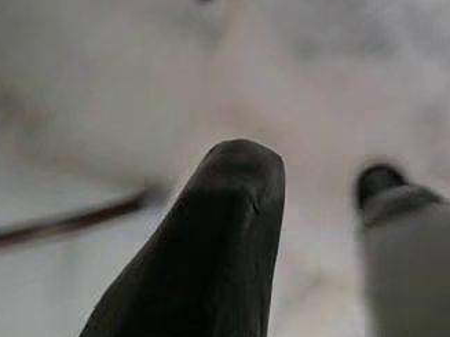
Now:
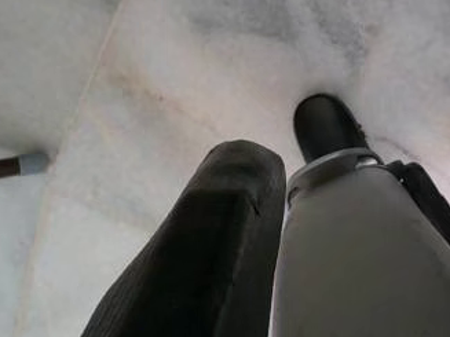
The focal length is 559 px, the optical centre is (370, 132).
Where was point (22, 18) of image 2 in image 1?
[131, 63]
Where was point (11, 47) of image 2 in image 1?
[123, 92]
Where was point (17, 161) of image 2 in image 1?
[139, 200]
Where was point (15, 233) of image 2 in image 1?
hidden
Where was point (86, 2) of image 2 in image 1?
[189, 41]
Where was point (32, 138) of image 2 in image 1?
[148, 177]
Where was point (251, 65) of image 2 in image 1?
[352, 84]
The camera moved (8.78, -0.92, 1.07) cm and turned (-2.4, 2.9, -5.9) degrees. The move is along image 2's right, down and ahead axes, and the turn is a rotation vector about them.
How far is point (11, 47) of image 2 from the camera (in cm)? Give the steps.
In image 1: (123, 92)
Lens distortion: too large to triangulate
Estimated depth ≈ 60.8 cm
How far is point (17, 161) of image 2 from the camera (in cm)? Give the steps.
In image 1: (139, 200)
Lens distortion: too large to triangulate
Estimated depth ≈ 59.7 cm
